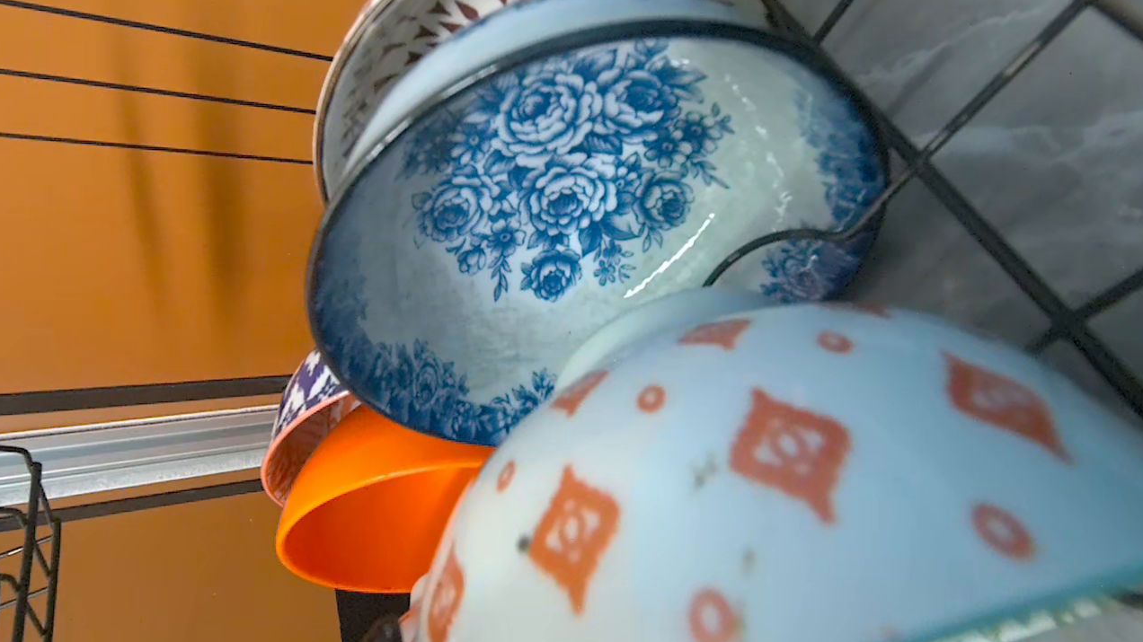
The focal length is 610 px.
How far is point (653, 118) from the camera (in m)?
0.151
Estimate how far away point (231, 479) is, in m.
0.596
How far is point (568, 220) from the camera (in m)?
0.173
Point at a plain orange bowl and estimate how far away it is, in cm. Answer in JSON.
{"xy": [394, 521], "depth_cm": 23.9}
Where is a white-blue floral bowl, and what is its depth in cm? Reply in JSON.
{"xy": [562, 196], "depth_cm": 16.7}
